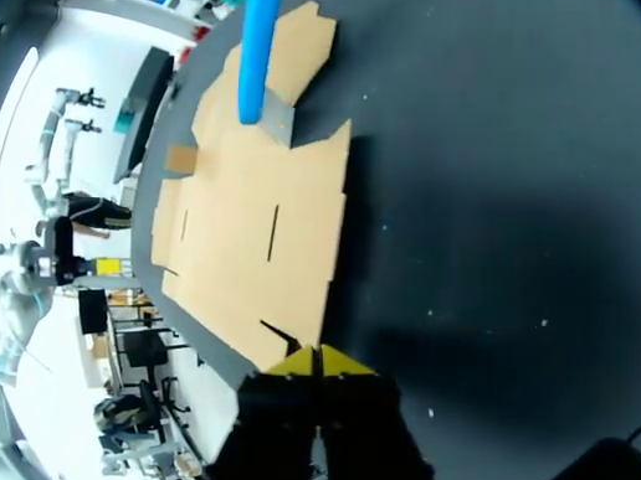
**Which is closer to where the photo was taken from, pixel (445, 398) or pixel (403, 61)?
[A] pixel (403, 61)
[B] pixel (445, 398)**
B

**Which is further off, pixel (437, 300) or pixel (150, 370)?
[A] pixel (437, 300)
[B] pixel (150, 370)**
B

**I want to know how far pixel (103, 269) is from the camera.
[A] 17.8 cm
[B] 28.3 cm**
B

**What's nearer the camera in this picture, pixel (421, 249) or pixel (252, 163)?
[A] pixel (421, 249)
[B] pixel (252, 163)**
A

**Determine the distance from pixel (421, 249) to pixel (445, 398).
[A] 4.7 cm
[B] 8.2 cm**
B

